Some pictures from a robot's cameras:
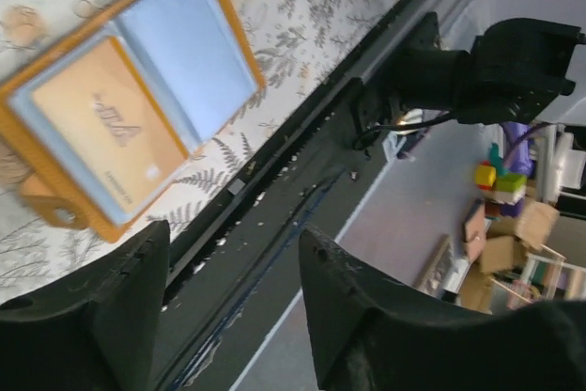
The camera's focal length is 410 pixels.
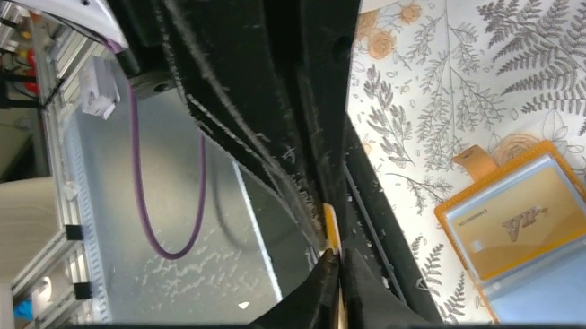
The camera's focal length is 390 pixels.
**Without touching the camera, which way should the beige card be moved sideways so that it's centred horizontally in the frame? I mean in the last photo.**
Left

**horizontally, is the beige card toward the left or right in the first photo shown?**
Left

